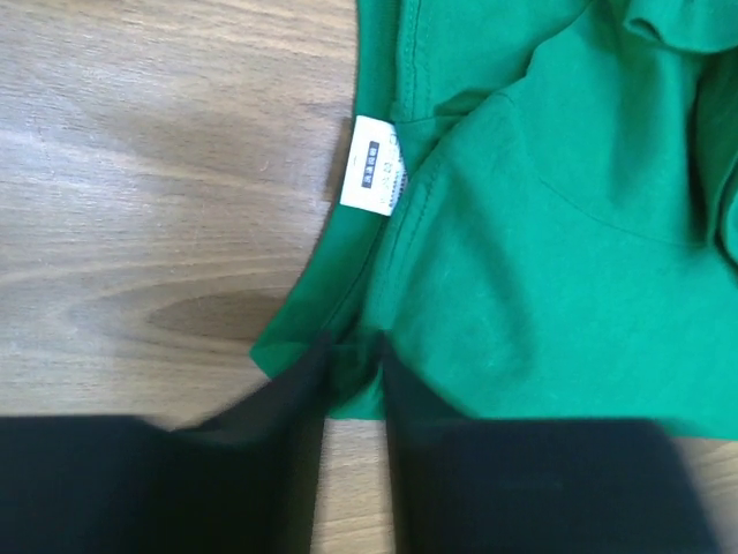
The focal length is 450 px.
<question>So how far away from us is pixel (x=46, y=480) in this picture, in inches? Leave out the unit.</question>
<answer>1.2</answer>
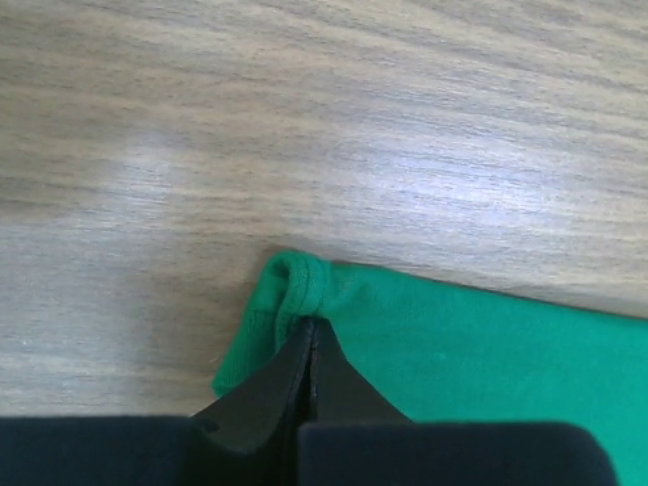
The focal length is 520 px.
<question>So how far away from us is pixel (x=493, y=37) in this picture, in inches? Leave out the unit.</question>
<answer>5.8</answer>
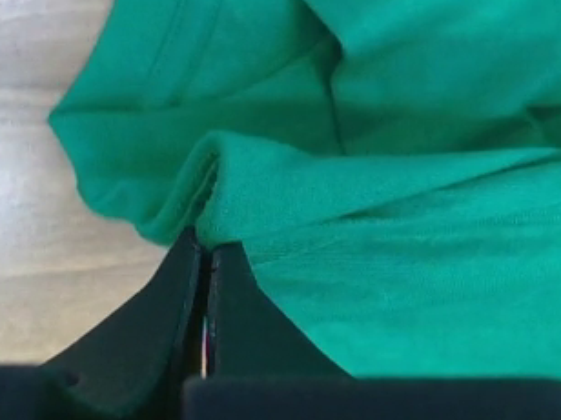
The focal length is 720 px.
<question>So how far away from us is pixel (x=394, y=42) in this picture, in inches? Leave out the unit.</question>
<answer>8.0</answer>
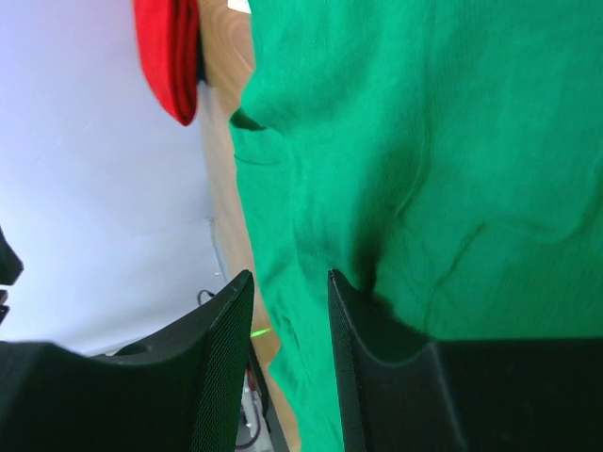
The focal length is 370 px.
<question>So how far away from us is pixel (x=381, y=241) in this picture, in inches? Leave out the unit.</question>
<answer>4.6</answer>
